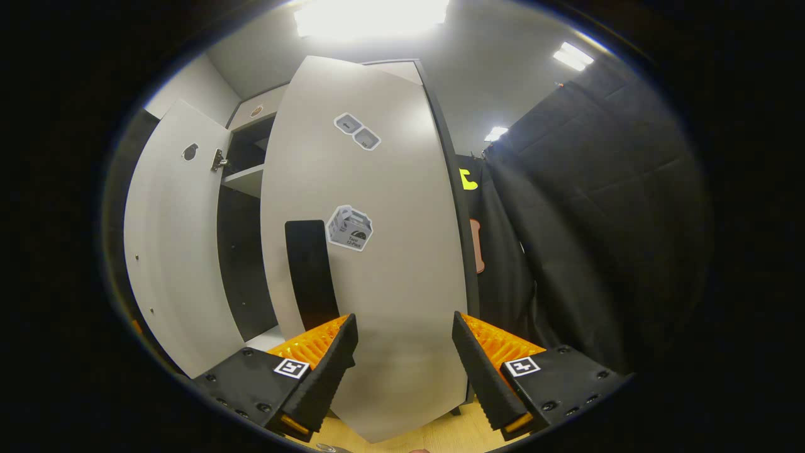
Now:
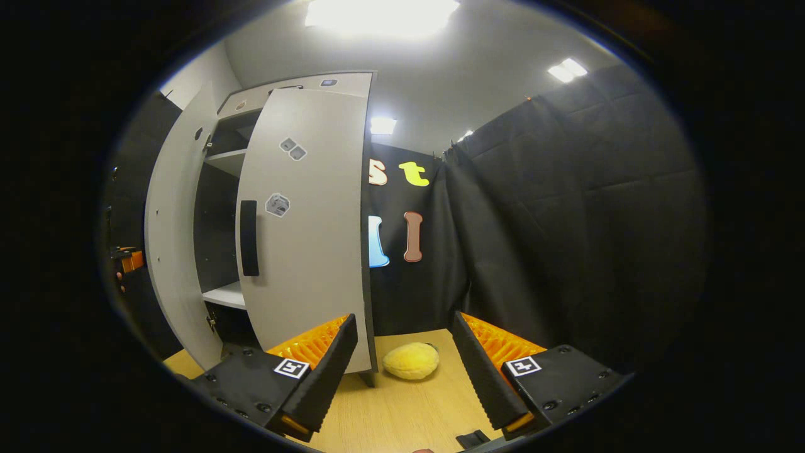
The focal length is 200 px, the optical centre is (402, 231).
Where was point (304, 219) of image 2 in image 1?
[387, 244]
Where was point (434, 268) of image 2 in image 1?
[498, 276]
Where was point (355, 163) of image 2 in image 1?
[442, 159]
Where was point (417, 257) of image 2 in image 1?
[481, 266]
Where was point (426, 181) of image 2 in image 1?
[474, 184]
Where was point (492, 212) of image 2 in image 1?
[552, 208]
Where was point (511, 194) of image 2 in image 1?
[570, 187]
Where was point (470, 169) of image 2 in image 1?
[518, 165]
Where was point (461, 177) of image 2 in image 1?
[510, 175]
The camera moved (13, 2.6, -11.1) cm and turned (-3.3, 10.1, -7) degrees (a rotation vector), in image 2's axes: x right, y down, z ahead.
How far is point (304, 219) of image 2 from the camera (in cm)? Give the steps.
Same point in image 1: (387, 244)
Lens distortion: too large to triangulate
Depth ≈ 36.7 cm
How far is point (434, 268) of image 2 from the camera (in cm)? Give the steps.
Same point in image 1: (498, 276)
Lens distortion: too large to triangulate
Depth ≈ 129.0 cm
